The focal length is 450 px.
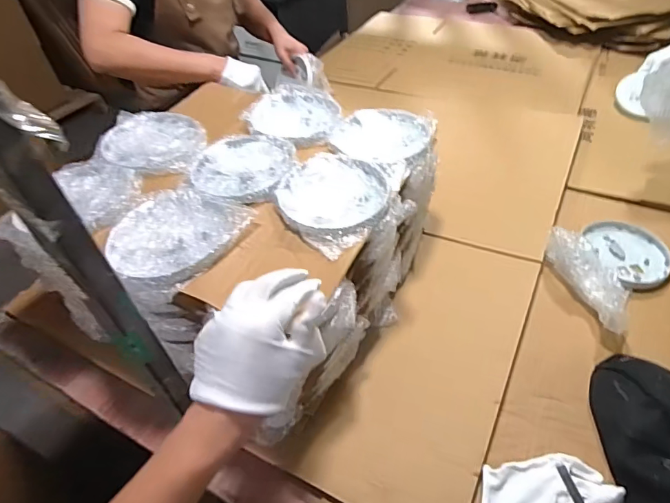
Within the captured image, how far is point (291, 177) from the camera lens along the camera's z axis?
0.580m

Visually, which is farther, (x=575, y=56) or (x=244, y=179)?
(x=575, y=56)

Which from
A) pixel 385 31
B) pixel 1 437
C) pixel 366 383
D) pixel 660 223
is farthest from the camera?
pixel 385 31

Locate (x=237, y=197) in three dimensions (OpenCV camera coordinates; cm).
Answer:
(-11.9, -6.8, 56.0)

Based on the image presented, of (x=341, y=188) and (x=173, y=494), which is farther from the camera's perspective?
(x=341, y=188)

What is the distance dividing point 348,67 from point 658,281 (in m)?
0.909

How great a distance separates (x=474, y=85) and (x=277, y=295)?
94.6cm

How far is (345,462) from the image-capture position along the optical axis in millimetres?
528

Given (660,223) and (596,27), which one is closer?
(660,223)

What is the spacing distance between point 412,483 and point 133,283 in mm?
370

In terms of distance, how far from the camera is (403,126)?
25.43 inches

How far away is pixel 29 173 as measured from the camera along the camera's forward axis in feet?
0.835

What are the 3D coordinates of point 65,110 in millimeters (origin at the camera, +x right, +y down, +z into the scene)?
(-1314, -696, 2257)

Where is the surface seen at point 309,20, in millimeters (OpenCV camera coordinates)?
(-104, -965, 1821)

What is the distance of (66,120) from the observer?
222.4 centimetres

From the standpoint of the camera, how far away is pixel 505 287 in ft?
2.134

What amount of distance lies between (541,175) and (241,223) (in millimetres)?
575

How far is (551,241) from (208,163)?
0.523 metres

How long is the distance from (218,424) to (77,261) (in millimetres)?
157

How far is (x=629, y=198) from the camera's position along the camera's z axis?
78.6cm

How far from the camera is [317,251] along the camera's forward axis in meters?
0.505

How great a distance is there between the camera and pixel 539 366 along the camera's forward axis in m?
0.586

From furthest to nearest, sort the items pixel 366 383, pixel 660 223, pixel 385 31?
pixel 385 31 → pixel 660 223 → pixel 366 383
